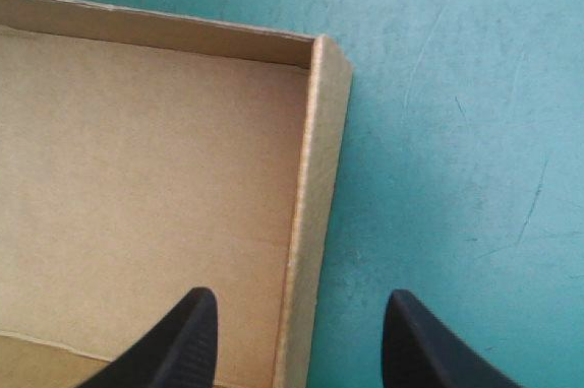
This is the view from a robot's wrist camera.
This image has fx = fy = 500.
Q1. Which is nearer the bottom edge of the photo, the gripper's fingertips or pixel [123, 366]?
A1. Pixel [123, 366].

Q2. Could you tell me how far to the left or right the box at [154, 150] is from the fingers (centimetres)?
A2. 7.6 cm left.

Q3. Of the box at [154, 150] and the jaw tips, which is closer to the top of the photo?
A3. The box at [154, 150].

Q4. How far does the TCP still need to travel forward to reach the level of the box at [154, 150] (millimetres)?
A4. Roughly 154 mm.

